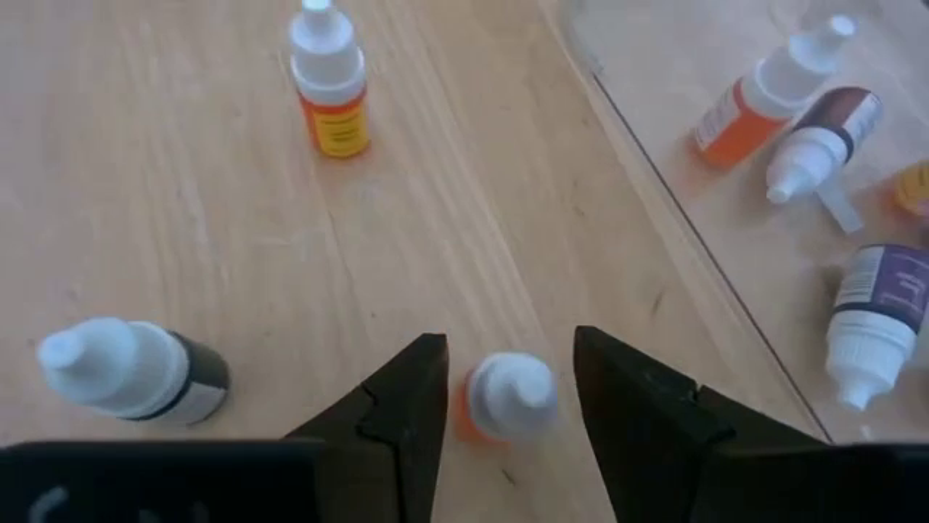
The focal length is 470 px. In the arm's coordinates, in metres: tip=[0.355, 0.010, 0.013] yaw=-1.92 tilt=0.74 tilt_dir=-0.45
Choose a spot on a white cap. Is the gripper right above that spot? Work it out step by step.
White cap: pixel (507, 395)
Spot straight below the gripper: (499, 357)
Error right in the image: about -0.005 m
Error up in the image: about -0.015 m
Image right, in the arm's axes = (cos(yaw), sin(yaw)) = (cos(-1.92), sin(-1.92)) = (-0.342, -0.940)
Image up, in the arm's axes = (-sin(yaw), cos(yaw)) = (0.940, -0.342)
Move = error right * image right + error up * image up = -0.005 * (-0.342, -0.940) + (-0.015) * (0.940, -0.342) = (-0.012, 0.010) m
Target = tip + move = (0.355, 0.010) + (-0.012, 0.010) = (0.343, 0.020) m
Distance to move = sqrt((-0.012)^2 + 0.010^2) = 0.016 m
Lined up (within 0.02 m)? 0.016 < 0.02, so yes
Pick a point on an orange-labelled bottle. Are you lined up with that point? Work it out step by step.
Orange-labelled bottle: pixel (327, 87)
Spot straight below the gripper: (499, 357)
Error right in the image: about -0.046 m
Error up in the image: about 0.058 m
Image right, in the arm's axes = (cos(yaw), sin(yaw)) = (cos(-1.92), sin(-1.92)) = (-0.342, -0.940)
Image up, in the arm's axes = (-sin(yaw), cos(yaw)) = (0.940, -0.342)
Move = error right * image right + error up * image up = -0.046 * (-0.342, -0.940) + 0.058 * (0.940, -0.342) = (0.070, 0.023) m
Target = tip + move = (0.355, 0.010) + (0.070, 0.023) = (0.425, 0.033) m
Distance to move = sqrt(0.070^2 + 0.023^2) = 0.074 m
Lined up (within 0.02 m)? 0.074 >= 0.02, so no
